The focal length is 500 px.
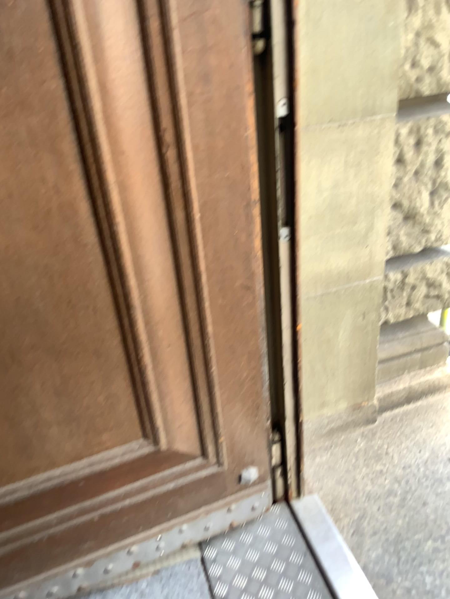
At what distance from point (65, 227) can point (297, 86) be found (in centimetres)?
56

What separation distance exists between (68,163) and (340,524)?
4.30 ft

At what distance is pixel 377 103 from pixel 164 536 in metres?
1.37

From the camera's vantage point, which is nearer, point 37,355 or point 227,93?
point 227,93

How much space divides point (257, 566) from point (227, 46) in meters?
1.39

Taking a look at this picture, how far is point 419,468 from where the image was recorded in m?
1.71

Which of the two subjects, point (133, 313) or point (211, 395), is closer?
point (133, 313)

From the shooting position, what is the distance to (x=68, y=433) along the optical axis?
46.6 inches

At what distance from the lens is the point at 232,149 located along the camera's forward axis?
3.47 feet

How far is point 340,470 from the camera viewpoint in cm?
173

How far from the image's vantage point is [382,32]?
4.20 ft

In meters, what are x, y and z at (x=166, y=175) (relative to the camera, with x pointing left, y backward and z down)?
(0.12, -1.02, -0.25)

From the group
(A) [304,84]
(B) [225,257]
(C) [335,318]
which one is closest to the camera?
(B) [225,257]

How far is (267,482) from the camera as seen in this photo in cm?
156

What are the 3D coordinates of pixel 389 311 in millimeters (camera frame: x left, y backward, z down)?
(-593, -1802, 49)

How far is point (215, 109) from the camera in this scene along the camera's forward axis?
1.01m

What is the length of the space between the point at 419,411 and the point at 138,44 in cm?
168

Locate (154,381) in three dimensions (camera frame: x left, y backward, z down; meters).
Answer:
(0.17, -1.20, 0.20)

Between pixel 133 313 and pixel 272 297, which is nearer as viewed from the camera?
pixel 133 313

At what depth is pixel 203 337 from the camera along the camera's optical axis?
1.22m

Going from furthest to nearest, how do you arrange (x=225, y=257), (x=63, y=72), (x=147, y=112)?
1. (x=225, y=257)
2. (x=147, y=112)
3. (x=63, y=72)

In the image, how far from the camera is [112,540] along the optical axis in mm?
1372

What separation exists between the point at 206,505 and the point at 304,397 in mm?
503
